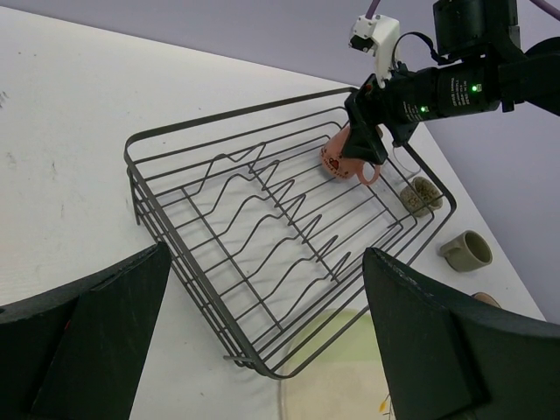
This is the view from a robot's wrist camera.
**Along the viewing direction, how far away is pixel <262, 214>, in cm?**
47

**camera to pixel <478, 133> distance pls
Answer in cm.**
80

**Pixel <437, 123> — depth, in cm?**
89

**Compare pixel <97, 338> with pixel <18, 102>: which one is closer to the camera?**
pixel <97, 338>

